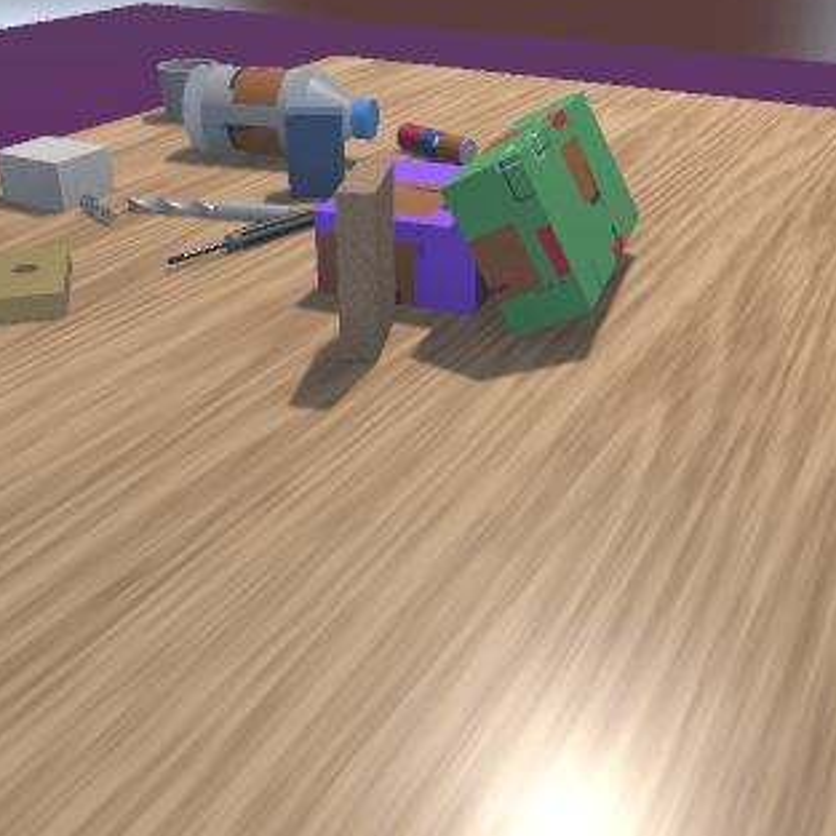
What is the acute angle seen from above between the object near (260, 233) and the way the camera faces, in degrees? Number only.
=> 44
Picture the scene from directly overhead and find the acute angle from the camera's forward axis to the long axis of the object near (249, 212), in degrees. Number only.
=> 77
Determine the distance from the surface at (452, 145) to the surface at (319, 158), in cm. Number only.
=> 12.1
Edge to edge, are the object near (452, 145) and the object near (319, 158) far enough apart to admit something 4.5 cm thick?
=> yes
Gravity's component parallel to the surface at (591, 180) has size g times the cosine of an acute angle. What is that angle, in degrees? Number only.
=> 30
